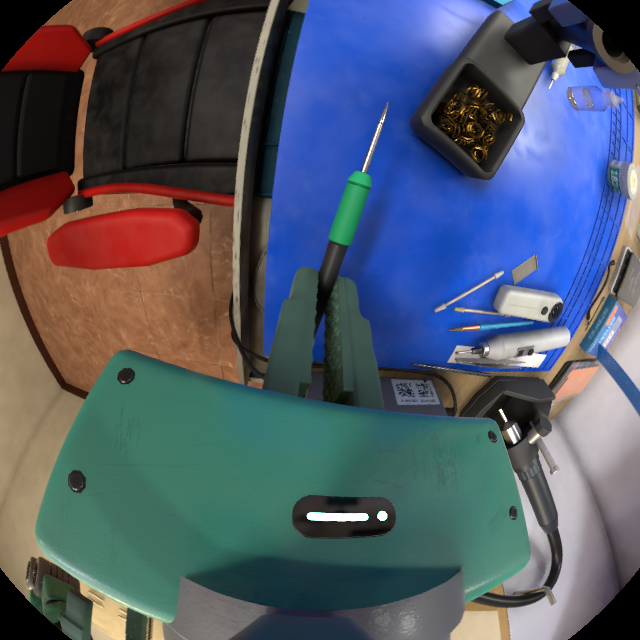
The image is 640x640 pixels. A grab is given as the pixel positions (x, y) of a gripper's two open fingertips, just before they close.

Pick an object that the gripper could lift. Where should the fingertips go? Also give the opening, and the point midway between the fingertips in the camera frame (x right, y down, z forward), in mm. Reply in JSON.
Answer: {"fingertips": [[519, 322], [538, 277]], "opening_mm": 50, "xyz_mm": [201, -18, 174]}

